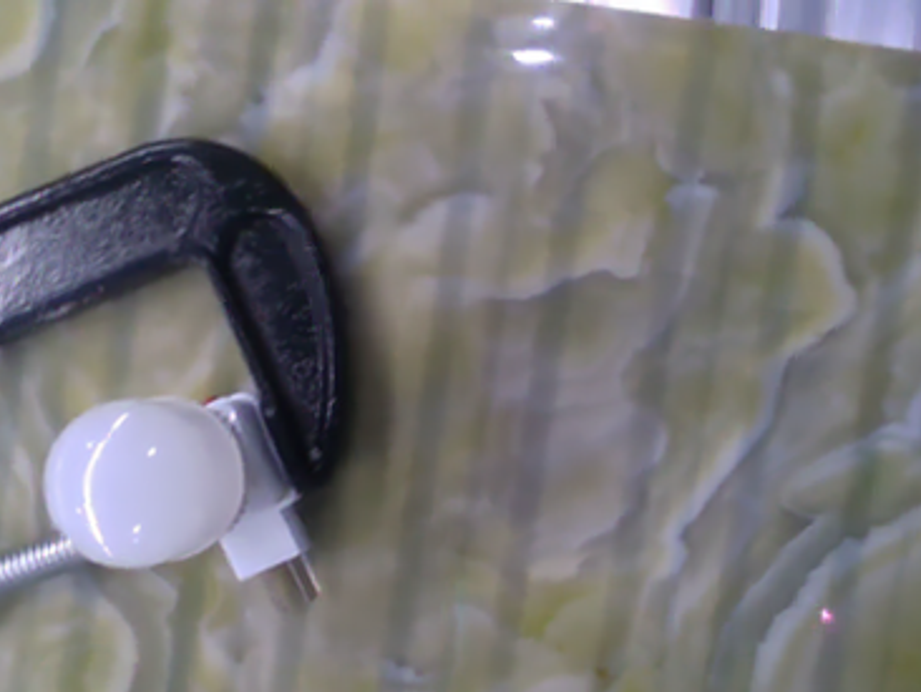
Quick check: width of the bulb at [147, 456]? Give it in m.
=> About 0.055 meters.
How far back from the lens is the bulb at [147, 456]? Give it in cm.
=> About 32.6 centimeters.
